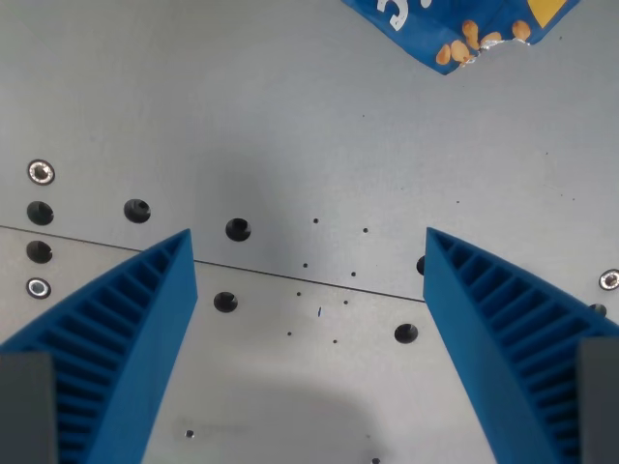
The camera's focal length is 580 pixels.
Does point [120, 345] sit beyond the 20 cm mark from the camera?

no

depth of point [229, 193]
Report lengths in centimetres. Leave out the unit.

40.1

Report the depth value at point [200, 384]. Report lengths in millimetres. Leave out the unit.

473

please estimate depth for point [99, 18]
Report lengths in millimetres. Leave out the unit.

352

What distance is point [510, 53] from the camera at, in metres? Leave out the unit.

0.362

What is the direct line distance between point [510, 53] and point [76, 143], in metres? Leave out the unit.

0.281

